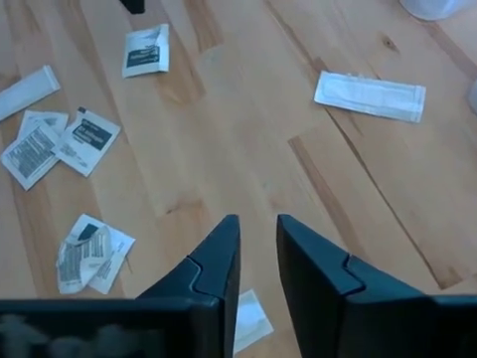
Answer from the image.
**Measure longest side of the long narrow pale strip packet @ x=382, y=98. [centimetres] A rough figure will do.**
9cm

